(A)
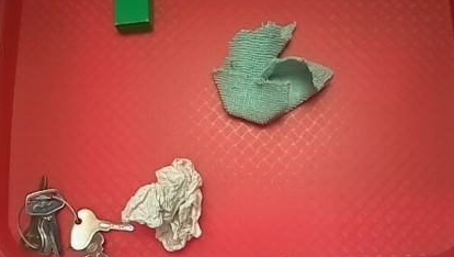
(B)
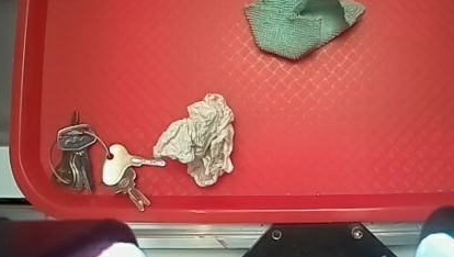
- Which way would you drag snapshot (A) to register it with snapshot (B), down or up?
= up
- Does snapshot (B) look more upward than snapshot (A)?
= no
